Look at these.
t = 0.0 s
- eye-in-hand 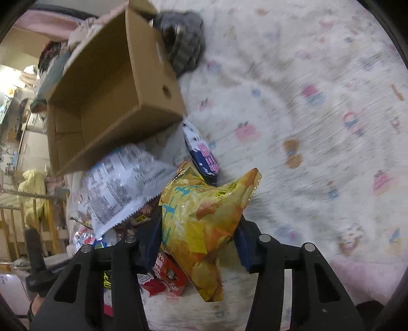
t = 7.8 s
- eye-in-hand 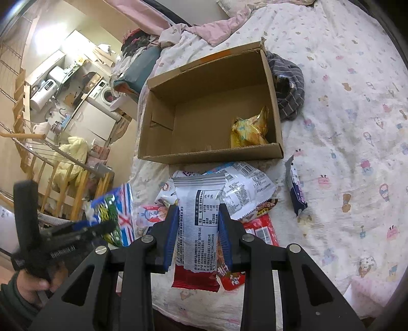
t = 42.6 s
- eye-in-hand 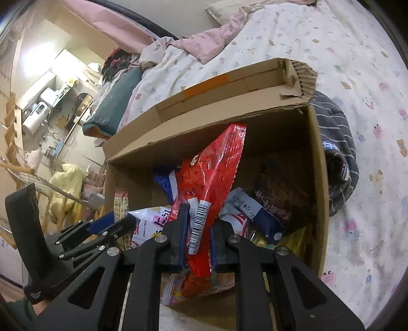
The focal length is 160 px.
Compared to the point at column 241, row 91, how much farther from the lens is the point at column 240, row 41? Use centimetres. 16.9 cm
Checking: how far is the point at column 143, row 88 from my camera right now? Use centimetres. 47.0 cm
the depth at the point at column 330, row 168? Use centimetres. 12.1 cm
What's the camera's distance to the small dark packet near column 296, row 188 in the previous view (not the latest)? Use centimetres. 18.9 cm
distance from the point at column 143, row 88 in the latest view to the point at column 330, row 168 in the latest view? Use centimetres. 55.4 cm
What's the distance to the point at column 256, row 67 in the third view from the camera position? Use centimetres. 21.2 cm
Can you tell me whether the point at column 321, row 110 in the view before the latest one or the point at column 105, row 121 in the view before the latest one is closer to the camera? the point at column 321, row 110 in the view before the latest one
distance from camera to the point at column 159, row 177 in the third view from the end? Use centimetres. 16.5 cm
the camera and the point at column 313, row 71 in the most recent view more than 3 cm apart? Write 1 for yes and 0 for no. 1
